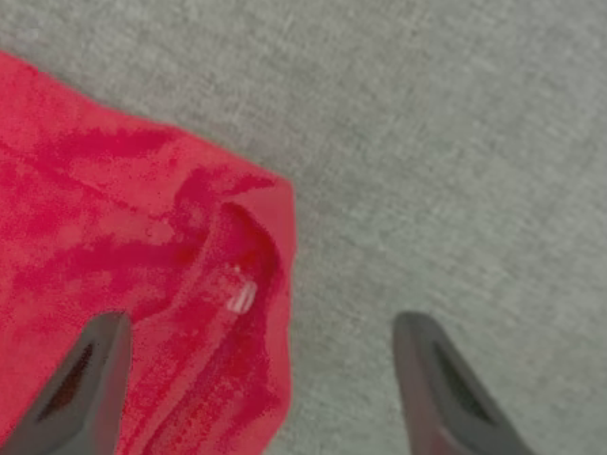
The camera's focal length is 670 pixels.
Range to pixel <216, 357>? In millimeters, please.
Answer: Roughly 133 mm from the viewpoint.
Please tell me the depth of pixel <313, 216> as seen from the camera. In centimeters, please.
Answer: Pixel <313, 216> sits about 13.9 cm away.
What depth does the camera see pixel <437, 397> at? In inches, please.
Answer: It's about 3.4 in away.
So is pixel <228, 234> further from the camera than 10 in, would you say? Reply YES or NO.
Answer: NO
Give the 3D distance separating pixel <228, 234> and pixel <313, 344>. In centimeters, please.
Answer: Just about 3.1 cm.
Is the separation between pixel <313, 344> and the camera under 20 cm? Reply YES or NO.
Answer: YES
